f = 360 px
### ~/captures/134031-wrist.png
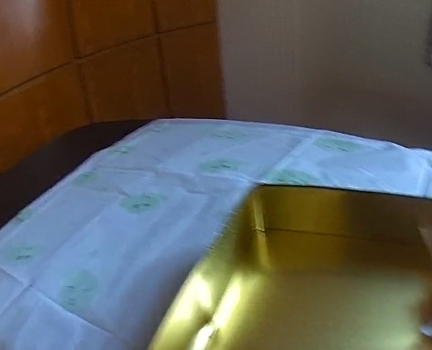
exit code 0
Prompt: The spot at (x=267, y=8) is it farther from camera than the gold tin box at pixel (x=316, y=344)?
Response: Yes

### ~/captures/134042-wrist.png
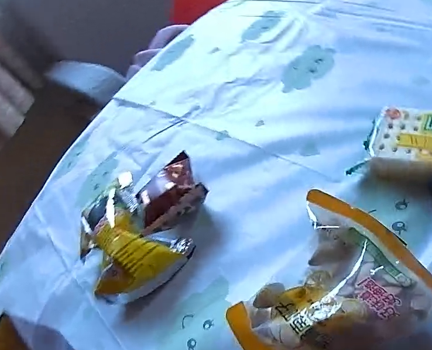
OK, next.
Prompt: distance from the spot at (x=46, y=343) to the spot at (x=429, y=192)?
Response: 26 centimeters

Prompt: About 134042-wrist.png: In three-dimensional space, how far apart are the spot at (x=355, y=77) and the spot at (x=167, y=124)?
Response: Roughly 17 centimeters in a straight line.

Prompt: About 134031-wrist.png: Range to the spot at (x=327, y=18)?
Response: 136 centimeters, roughly.

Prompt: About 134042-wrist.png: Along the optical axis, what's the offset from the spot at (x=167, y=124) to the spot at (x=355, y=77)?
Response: That's about -8 centimeters.

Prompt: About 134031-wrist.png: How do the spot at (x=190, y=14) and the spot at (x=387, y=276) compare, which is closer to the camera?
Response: The spot at (x=387, y=276) is closer.

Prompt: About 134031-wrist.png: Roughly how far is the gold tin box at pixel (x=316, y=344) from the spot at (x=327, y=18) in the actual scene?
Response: 143 centimeters or so.

